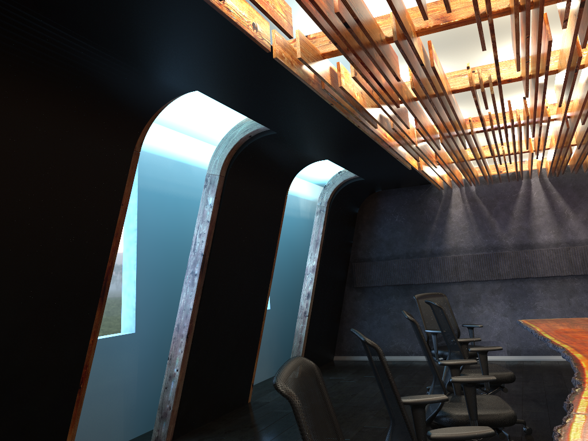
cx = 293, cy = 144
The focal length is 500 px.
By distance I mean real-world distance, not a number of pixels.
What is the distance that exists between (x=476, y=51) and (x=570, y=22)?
66.5 inches

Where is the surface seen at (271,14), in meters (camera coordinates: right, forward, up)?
(-0.13, 2.78, 0.72)

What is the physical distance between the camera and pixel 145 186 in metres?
6.11

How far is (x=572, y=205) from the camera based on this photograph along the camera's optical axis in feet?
27.5

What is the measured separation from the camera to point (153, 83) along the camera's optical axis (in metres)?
3.86

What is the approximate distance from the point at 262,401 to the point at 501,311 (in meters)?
4.38

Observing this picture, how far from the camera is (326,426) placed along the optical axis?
5.76 ft

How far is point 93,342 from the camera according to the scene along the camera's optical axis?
160 inches

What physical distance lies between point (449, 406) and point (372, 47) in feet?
8.41

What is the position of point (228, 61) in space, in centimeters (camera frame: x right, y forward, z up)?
(-46, 358, 60)

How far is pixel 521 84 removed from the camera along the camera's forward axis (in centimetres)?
595

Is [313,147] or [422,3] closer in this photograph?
[422,3]

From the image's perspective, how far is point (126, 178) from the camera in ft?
13.7

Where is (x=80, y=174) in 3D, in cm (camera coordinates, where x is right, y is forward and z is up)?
(-159, 375, -22)

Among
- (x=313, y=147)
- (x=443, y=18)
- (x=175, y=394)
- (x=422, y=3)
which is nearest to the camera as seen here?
(x=422, y=3)

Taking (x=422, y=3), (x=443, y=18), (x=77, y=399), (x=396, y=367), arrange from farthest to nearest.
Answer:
(x=396, y=367)
(x=77, y=399)
(x=443, y=18)
(x=422, y=3)

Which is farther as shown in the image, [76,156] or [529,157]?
[529,157]

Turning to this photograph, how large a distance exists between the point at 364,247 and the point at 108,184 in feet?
21.4

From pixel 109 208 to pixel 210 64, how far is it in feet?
4.82

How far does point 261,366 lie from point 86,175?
5365mm

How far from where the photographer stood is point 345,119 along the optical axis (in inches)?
200

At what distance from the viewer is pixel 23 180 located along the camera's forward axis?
334cm

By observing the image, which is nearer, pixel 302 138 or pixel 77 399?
pixel 77 399
